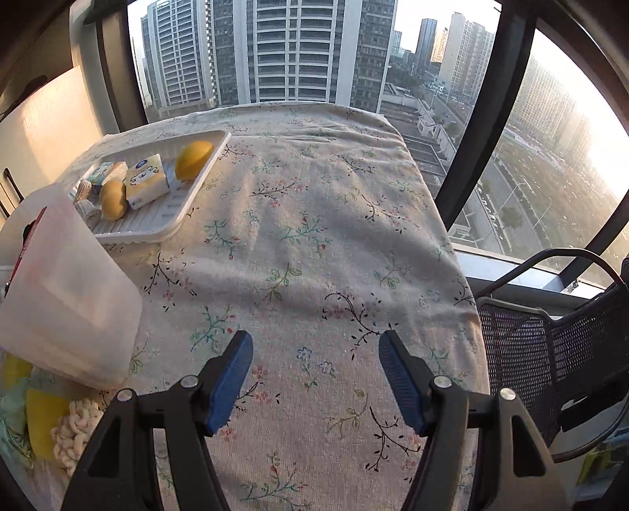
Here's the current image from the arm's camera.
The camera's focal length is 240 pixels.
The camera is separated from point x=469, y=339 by 16cm.
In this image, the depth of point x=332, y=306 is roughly 17cm.
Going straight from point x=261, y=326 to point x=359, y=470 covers 12cm.
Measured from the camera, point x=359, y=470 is 11cm away.
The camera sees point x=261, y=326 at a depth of 16cm.
